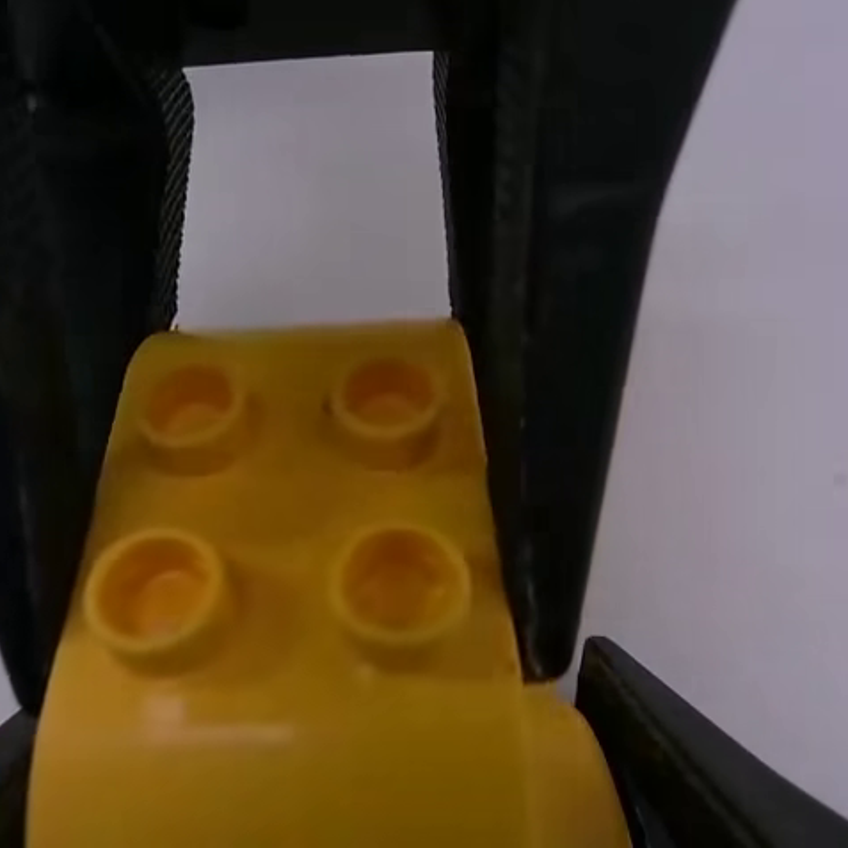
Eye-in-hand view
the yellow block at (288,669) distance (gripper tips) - 5.0 cm
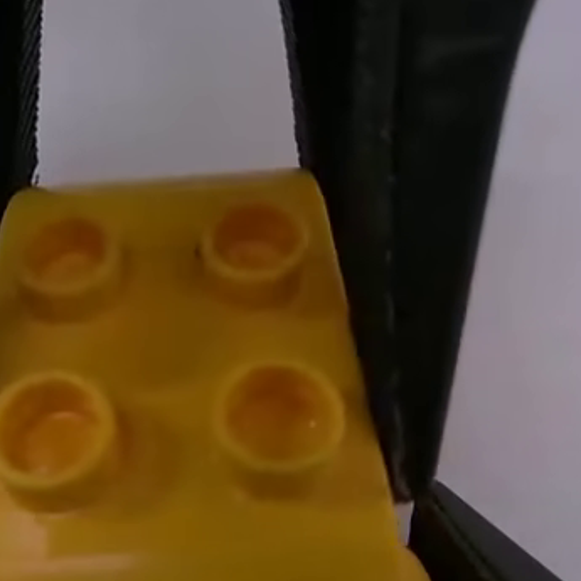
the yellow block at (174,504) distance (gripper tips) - 4.6 cm
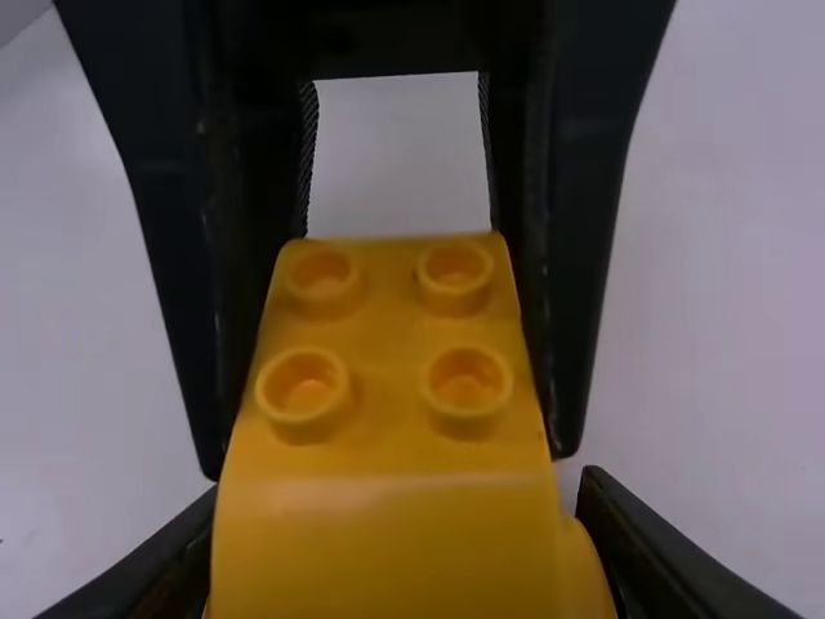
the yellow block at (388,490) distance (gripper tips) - 4.8 cm
